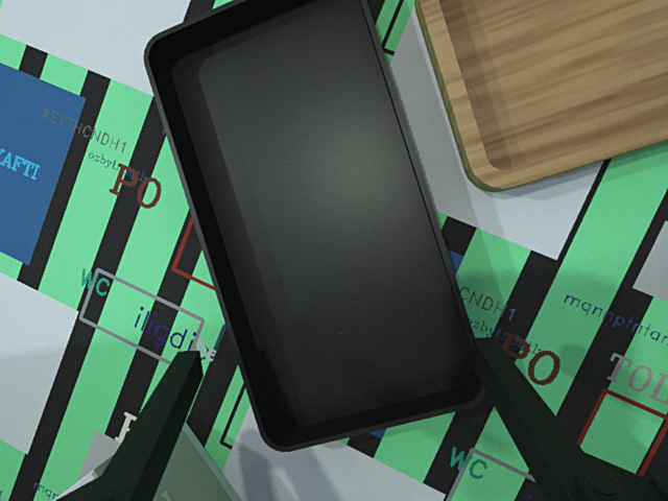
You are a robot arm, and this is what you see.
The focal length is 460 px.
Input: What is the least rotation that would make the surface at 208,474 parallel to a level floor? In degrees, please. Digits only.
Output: 90
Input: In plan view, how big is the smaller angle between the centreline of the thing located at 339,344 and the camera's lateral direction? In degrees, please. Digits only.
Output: 72
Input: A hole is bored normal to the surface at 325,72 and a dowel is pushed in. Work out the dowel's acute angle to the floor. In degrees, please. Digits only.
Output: 90
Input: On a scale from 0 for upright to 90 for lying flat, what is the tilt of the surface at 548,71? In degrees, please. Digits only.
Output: 90
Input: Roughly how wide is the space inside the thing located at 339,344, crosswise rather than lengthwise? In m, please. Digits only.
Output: 0.08
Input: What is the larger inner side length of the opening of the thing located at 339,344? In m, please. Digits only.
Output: 0.16
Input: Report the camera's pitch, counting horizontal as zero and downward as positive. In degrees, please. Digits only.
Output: 80
